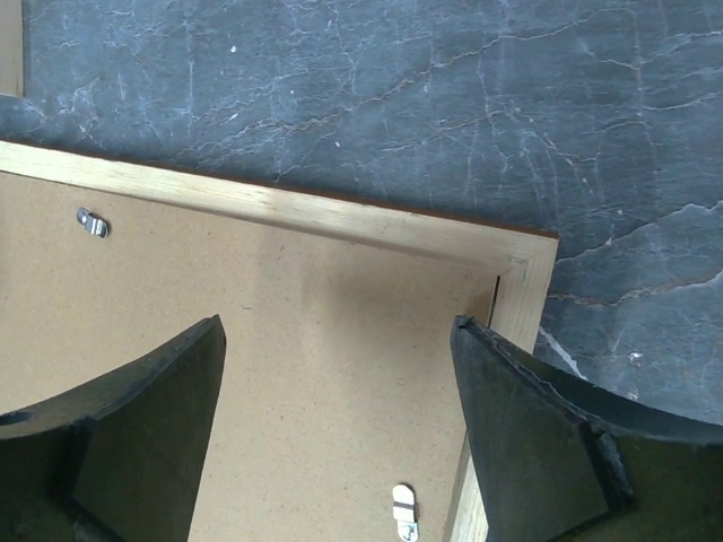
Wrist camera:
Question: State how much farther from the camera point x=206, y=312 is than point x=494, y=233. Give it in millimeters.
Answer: 47 millimeters

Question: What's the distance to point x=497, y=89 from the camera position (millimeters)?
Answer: 168 millimeters

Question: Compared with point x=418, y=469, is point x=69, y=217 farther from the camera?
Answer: yes

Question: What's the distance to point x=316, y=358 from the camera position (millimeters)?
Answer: 191 millimeters

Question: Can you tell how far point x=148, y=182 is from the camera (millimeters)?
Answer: 205 millimeters

